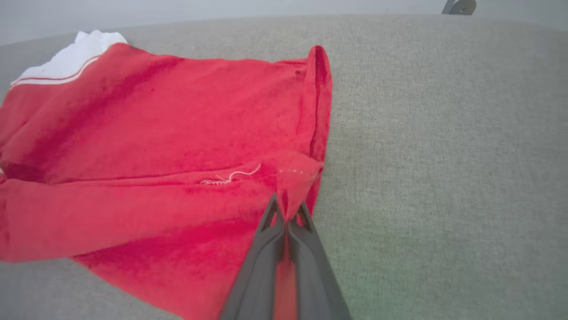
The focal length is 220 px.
Is the distance from the camera to the point at (275,40) smaller than the distance from the camera to the point at (115,297)? Write 1 for yes and 0 for no. Answer: 0
I want to know how far the point at (75,218) is from the camera. Give it in millimetres. Just the number. Answer: 165
Give me the depth of the point at (63,305). Give it in millimetres. Just the number. Answer: 163
Based on this photo, what's the distance between the point at (202,109) and the point at (75,218)? Give it in millimetres. Just the number. Answer: 134
Estimate the distance that separates the point at (63,305) and the point at (115,297). Give it in millimetres. Just the number. Answer: 47
Give the depth of the point at (202,109) relative to the camera. Give it in millimetres. Just the number. Answer: 212
Need depth of the point at (44,140) from the camera. Give it in millimetres. Just the number. Answer: 204
For this image, determine the depth of the point at (391,126). Give it in millimetres. Just the number. Answer: 188
